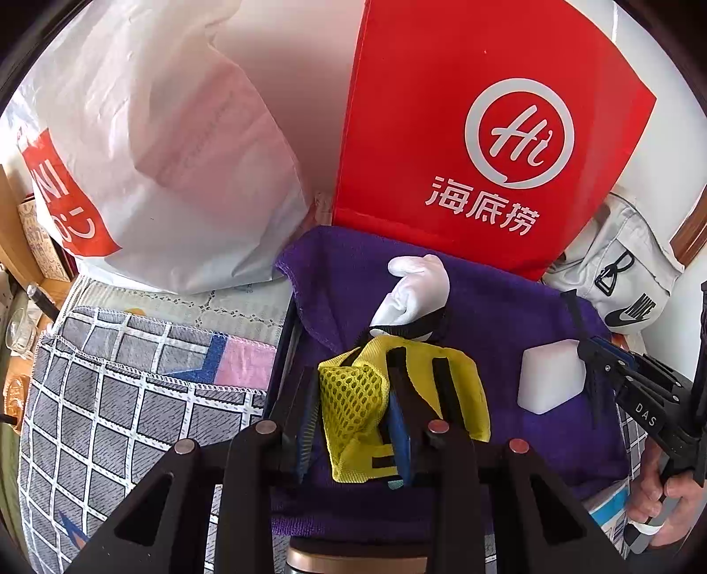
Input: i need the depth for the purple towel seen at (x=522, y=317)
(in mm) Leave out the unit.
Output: 230
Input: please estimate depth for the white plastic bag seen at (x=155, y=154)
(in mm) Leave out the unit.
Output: 77
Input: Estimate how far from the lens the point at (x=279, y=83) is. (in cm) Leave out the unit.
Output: 18.2
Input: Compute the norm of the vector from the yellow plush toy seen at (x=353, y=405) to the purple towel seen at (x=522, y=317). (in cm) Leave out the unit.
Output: 21.1
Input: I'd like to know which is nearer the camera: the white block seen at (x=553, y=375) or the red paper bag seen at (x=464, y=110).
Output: red paper bag
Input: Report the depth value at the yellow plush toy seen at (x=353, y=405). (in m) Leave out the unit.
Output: 0.107
